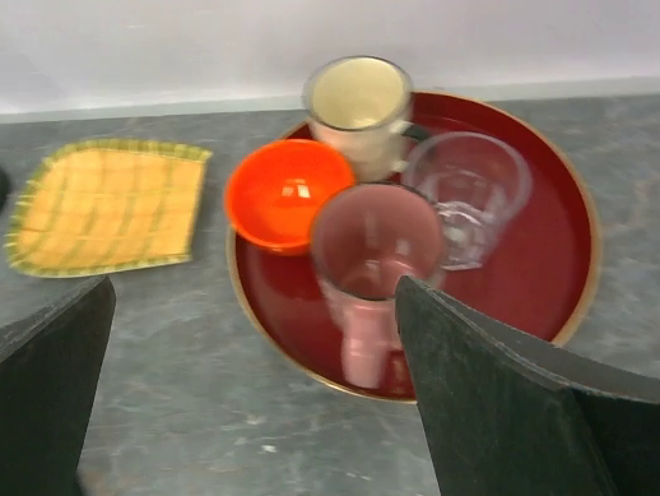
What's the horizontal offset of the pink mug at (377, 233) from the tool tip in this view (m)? right: 0.089 m
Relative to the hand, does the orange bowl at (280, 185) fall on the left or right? right
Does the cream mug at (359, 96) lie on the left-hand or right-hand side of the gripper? right
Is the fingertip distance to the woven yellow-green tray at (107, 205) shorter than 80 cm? yes
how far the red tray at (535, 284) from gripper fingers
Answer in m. about 0.333 m
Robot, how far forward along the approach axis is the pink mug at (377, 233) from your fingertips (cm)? about 14.9 cm
